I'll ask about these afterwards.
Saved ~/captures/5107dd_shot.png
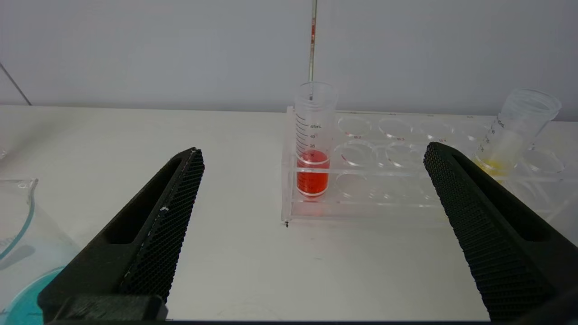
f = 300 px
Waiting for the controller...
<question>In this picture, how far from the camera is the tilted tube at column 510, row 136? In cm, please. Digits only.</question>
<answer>21.3</answer>
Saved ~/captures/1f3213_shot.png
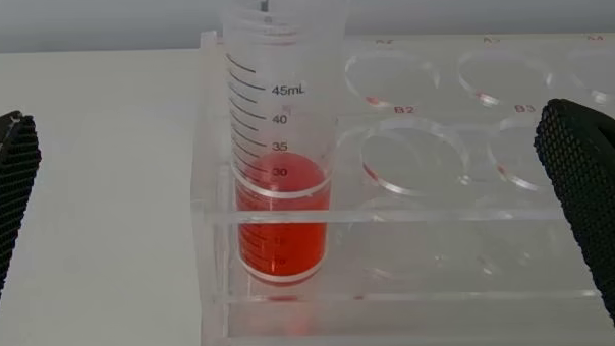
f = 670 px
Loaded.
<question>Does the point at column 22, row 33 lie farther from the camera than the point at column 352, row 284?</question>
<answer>Yep.</answer>
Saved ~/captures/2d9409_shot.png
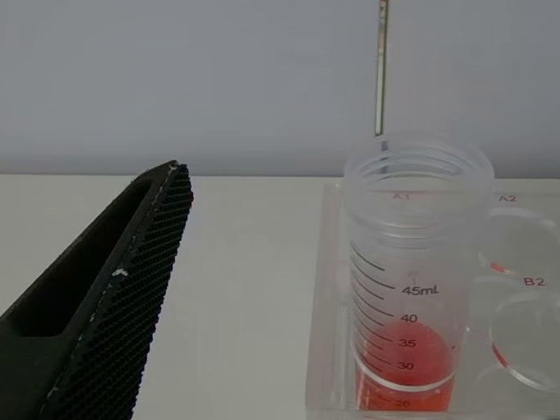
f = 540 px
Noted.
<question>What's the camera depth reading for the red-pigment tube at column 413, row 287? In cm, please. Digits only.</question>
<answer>10.7</answer>
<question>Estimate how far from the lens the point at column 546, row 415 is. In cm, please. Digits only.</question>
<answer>18.1</answer>
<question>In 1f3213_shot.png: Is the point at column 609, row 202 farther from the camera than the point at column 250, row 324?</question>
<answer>Nope.</answer>
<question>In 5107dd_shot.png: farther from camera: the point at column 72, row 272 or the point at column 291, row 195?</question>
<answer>point at column 291, row 195</answer>
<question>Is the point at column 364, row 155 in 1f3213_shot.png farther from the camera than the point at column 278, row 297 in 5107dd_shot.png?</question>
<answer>Yep.</answer>
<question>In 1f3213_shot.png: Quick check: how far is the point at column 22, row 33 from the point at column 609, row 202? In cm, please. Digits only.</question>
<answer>31.0</answer>
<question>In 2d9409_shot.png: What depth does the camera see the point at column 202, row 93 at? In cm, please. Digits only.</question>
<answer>28.9</answer>
